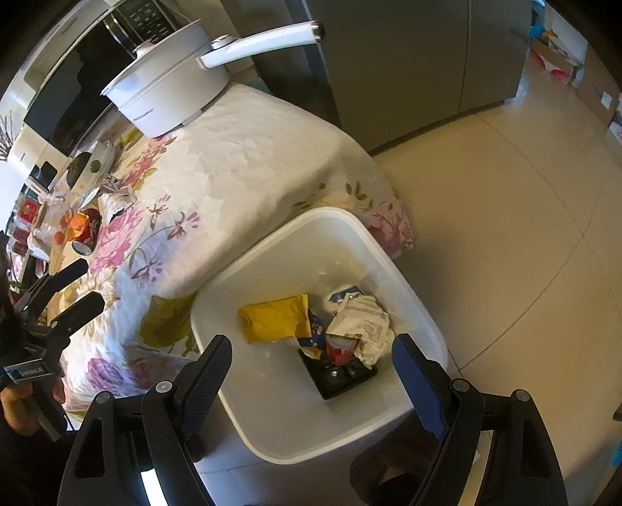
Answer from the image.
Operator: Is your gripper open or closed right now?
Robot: Open
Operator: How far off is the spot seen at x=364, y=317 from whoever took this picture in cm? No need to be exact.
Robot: About 34 cm from the camera.
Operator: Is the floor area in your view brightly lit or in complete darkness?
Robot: Brightly lit
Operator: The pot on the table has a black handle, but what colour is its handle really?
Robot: White
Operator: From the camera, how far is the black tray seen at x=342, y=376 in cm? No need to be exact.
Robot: Close to 41 cm.
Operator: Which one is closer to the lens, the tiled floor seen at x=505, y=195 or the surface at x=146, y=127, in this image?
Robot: The surface at x=146, y=127 sits closer.
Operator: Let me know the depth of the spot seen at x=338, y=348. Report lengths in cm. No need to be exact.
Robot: About 36 cm from the camera.
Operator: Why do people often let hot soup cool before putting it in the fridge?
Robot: To avoid warming other food
